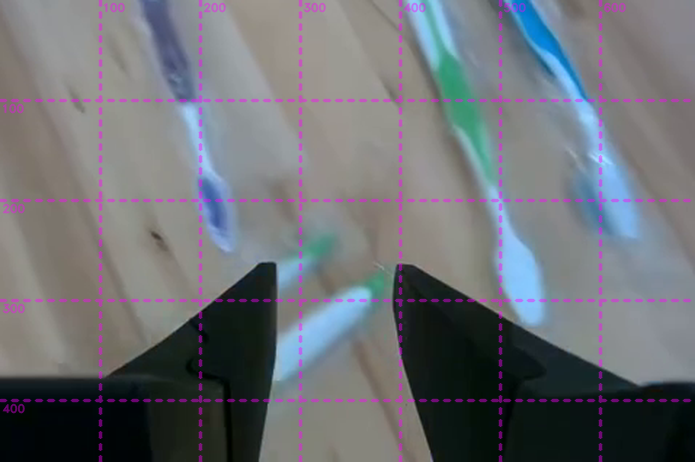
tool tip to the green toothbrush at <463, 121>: 4.7 inches
